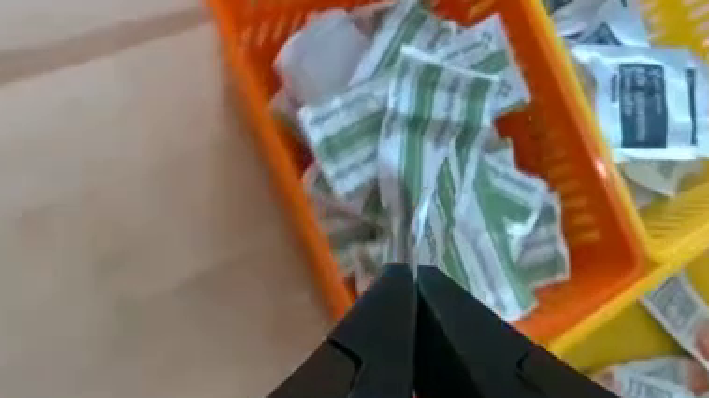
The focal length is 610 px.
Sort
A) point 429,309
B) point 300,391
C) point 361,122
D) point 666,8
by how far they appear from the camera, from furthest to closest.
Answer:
point 666,8 > point 361,122 > point 429,309 > point 300,391

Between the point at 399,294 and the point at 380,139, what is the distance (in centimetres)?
12.3

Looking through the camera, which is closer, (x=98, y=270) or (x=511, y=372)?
(x=511, y=372)

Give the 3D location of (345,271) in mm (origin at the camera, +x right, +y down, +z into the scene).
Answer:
(-3, 27, 220)

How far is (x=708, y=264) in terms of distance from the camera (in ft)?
0.961

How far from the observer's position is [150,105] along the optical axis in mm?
225

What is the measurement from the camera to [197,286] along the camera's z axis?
0.220 m

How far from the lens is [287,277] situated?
23.1 cm

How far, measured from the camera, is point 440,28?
0.734ft

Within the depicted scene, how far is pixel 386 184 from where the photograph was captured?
0.210m

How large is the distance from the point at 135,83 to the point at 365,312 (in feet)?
0.566

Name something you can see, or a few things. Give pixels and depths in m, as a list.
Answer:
- orange basket (408, 103): 0.213 m

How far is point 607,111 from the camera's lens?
0.811 feet

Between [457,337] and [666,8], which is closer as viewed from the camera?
[457,337]

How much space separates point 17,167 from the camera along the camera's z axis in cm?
20.7

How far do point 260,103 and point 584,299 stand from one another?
5.09 inches

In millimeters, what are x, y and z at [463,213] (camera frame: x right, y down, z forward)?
(39, 5, 221)

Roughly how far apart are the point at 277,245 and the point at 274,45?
0.248ft
